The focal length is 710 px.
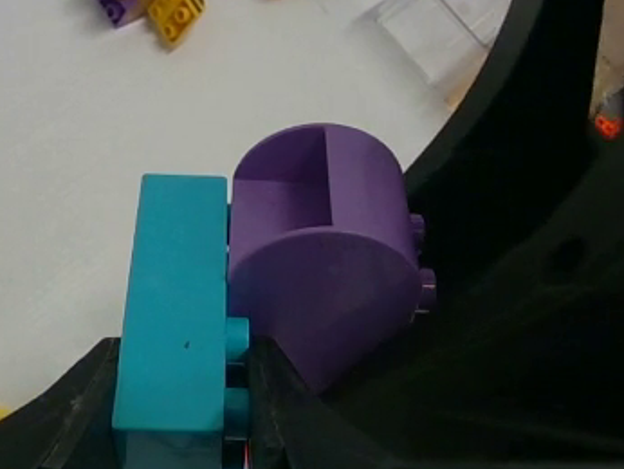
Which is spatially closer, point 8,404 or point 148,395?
point 148,395

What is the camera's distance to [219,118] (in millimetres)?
477

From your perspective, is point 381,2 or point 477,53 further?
point 381,2

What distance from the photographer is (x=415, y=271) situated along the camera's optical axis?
0.13m

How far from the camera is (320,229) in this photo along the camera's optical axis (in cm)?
12.5

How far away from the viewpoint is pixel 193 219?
14.3cm

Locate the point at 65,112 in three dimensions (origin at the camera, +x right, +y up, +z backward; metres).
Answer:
(-0.157, 0.078, -0.438)

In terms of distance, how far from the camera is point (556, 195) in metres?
0.18

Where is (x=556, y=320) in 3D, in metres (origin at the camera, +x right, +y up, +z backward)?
(0.042, -0.015, -0.129)

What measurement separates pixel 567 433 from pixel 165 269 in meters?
0.09

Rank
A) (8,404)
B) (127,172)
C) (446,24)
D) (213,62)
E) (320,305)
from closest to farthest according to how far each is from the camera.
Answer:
(320,305) → (8,404) → (127,172) → (213,62) → (446,24)

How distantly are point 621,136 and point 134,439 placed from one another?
0.303 ft

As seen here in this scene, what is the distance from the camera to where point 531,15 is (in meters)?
0.16

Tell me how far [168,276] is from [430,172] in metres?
0.07

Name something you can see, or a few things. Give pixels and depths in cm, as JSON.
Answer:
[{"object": "teal brick", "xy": [175, 356], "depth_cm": 12.1}]

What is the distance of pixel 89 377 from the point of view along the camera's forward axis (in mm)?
112

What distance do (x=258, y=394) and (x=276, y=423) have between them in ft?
0.05

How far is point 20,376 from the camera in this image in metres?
0.38
